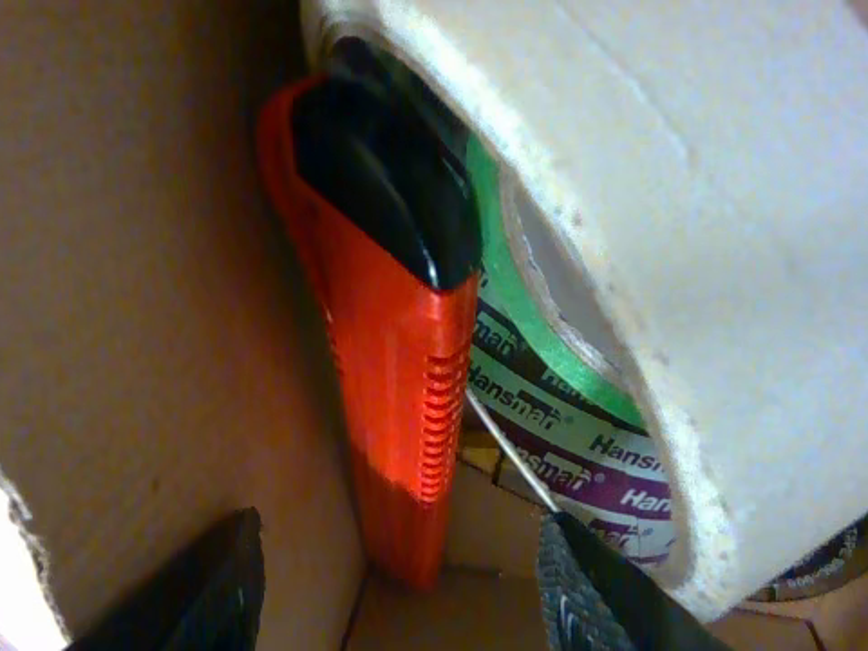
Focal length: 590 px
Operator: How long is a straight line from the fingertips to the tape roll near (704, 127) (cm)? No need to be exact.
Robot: ~7 cm
